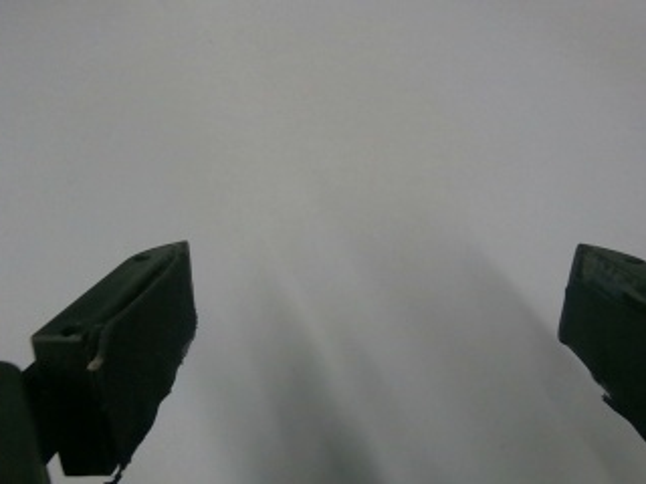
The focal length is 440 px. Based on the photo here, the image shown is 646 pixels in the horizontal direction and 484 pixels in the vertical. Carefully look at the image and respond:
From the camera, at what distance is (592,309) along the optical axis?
0.083m

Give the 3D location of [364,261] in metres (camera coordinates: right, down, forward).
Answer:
(0.017, 0.008, 0.182)

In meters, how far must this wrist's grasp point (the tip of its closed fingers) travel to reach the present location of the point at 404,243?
0.077

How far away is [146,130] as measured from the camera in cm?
23.3

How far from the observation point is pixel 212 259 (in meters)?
0.186

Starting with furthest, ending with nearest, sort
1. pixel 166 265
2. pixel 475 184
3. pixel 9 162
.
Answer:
pixel 9 162 > pixel 475 184 > pixel 166 265

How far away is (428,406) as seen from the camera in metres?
0.149

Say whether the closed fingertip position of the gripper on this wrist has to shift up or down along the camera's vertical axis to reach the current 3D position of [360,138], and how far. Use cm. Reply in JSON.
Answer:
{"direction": "up", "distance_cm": 5.9}

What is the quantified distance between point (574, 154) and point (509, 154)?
0.031 m

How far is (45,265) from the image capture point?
0.189 m

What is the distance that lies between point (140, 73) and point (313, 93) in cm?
10.7

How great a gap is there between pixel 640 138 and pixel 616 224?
0.062m

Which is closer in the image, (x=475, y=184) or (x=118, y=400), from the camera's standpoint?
(x=118, y=400)

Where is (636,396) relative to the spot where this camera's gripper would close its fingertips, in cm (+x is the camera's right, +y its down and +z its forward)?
(4.2, 2.0, -3.9)

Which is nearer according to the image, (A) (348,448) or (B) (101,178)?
(A) (348,448)

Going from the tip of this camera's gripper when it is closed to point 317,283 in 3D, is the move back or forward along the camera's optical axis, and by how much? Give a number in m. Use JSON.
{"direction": "forward", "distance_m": 0.065}

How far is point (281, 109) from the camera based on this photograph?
0.236 meters

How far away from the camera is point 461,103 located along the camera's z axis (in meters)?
0.233

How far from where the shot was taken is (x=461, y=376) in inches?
6.05

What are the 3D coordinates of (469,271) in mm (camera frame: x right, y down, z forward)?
(59, 12, 177)

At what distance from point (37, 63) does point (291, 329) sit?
245 mm

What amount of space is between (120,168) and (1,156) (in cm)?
6.8

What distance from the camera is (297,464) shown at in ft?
0.462

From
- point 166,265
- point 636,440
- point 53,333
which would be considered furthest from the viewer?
point 636,440

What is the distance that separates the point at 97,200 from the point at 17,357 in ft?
0.250

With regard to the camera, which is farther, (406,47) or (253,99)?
(406,47)

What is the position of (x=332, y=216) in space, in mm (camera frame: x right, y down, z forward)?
(4, -11, 195)
